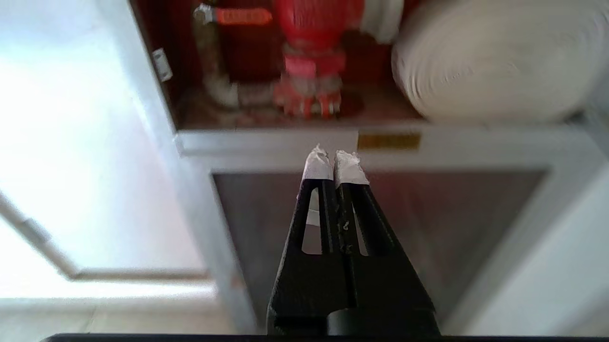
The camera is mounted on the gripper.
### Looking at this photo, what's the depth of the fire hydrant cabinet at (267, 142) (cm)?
45 centimeters.

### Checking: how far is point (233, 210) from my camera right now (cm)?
55 centimeters.

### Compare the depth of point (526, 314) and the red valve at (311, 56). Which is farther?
Point (526, 314).

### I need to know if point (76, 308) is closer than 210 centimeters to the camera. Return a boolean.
True

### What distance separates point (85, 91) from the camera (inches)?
25 inches.

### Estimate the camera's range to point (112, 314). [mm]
1180 millimeters.

